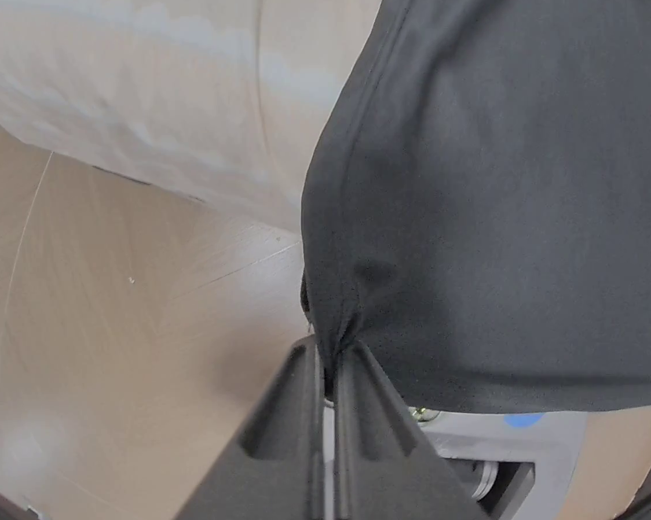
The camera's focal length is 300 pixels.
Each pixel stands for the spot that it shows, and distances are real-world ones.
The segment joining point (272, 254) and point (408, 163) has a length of 46 cm.
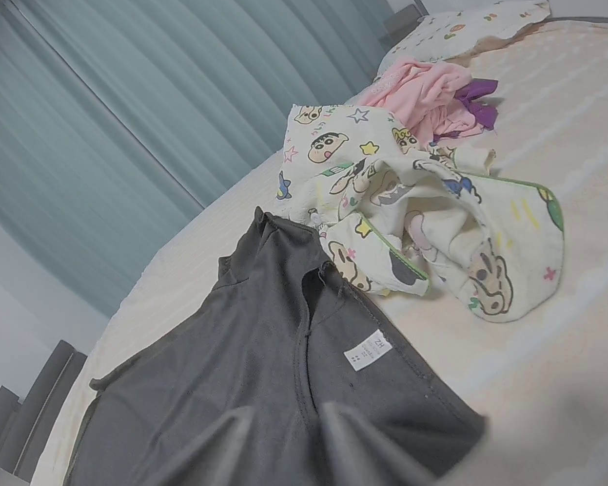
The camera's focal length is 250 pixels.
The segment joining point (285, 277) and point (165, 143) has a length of 156 cm.
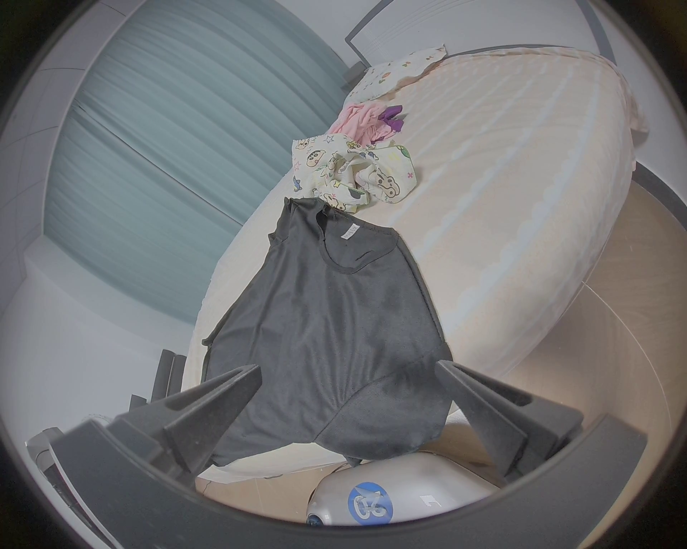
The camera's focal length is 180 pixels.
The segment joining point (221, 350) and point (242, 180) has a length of 148 cm.
